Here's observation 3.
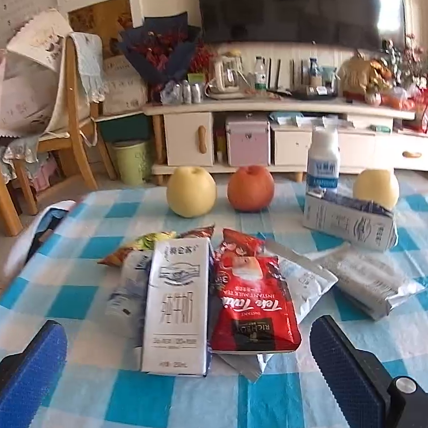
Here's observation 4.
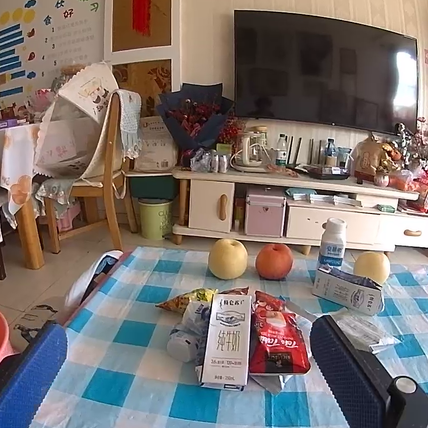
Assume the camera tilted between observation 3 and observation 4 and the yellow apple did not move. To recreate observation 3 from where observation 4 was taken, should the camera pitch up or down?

down

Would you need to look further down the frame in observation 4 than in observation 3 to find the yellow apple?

yes

